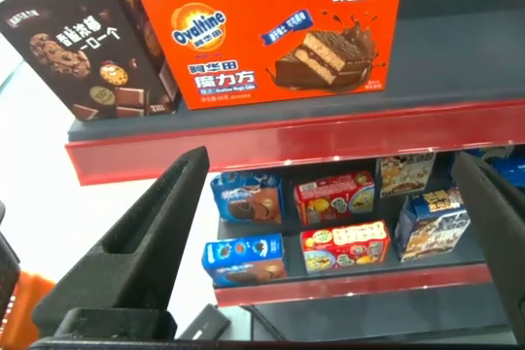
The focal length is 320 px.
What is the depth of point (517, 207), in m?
0.095
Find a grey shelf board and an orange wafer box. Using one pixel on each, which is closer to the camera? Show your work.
Grey shelf board: at (496, 50), depth ≈ 31.5 cm
Orange wafer box: at (262, 50), depth ≈ 23.4 cm
Comparison: 23.4 < 31.5
Closer to the camera: orange wafer box
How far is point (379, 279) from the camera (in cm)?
58.8
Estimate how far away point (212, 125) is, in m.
0.265
